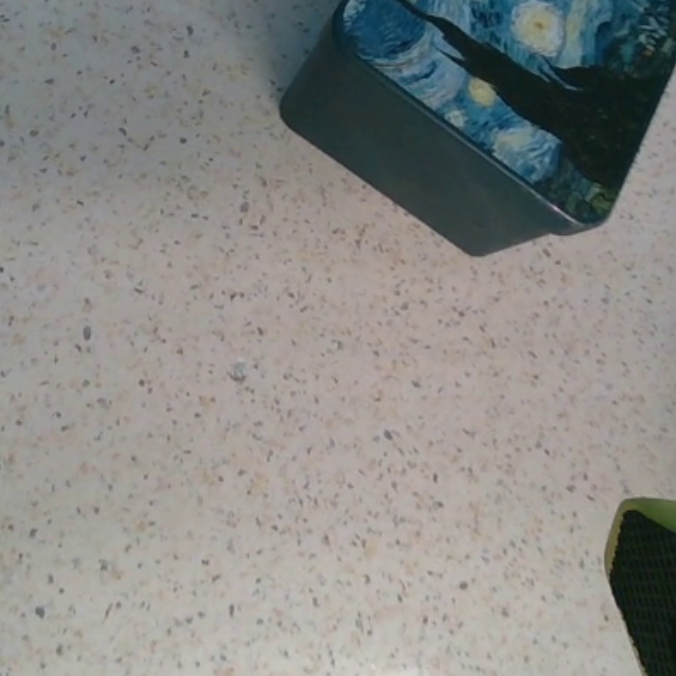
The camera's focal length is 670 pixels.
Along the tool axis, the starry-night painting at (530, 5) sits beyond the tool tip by 20.9 centimetres.
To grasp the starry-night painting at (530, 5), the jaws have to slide right.
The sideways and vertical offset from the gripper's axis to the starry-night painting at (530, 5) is 9.5 centimetres right and 5.3 centimetres up.
